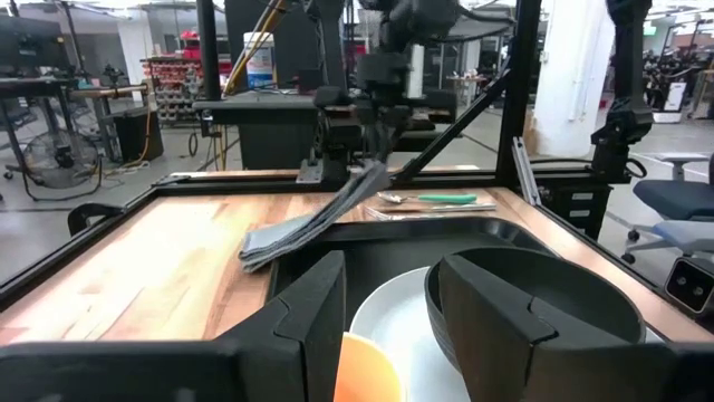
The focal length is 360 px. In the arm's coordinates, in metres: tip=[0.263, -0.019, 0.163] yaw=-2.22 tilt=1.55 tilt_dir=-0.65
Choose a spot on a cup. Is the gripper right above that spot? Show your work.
Cup: at (368, 377)
Where the gripper would land: below the picture
Error right in the picture: about -0.006 m
Error up in the picture: about 0.066 m
Picture right, in the arm's axes = (cos(yaw), sin(yaw)) = (cos(-2.22), sin(-2.22)) = (-0.605, -0.797)
Picture up, in the arm's axes = (-sin(yaw), cos(yaw)) = (0.797, -0.605)
Move = error right * picture right + error up * picture up = -0.006 * (-0.605, -0.797) + 0.066 * (0.797, -0.605) = (0.056, -0.035) m
Target = tip + move = (0.263, -0.019) + (0.056, -0.035) = (0.319, -0.054) m
Length of the move = sqrt(0.056^2 + (-0.035)^2) = 0.066 m
Lined up (within 0.02 m)? 0.066 >= 0.02, so no
